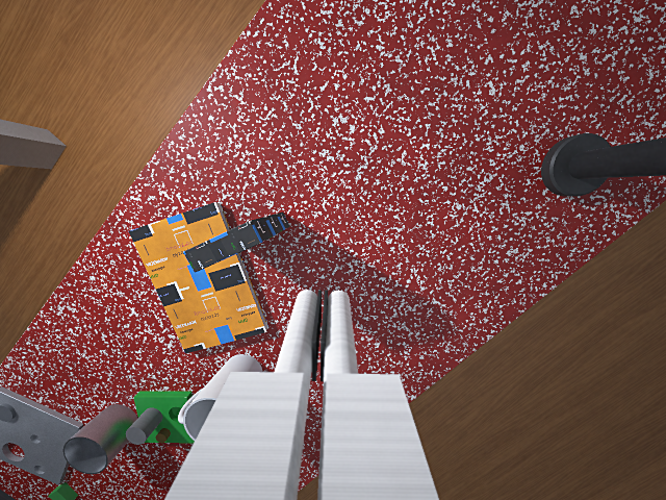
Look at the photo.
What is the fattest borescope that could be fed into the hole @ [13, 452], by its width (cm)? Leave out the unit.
5.1
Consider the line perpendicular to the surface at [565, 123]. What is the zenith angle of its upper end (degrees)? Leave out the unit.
0
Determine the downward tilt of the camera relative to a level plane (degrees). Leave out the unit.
78
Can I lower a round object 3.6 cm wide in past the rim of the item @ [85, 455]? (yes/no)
yes
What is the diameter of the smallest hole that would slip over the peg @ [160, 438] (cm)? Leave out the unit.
2.2
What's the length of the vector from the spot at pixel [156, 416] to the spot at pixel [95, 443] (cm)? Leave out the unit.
15.2
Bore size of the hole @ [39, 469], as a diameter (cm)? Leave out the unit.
2.5
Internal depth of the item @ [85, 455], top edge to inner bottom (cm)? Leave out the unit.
7.0
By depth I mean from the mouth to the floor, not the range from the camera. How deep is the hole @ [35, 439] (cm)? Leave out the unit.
0.6
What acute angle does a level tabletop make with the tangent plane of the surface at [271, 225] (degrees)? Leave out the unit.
90
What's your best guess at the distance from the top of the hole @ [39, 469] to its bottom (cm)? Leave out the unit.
0.5
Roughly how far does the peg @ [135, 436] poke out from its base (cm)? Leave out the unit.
4.4
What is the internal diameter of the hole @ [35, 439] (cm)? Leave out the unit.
2.2
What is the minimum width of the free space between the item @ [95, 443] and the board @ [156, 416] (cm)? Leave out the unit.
1.6
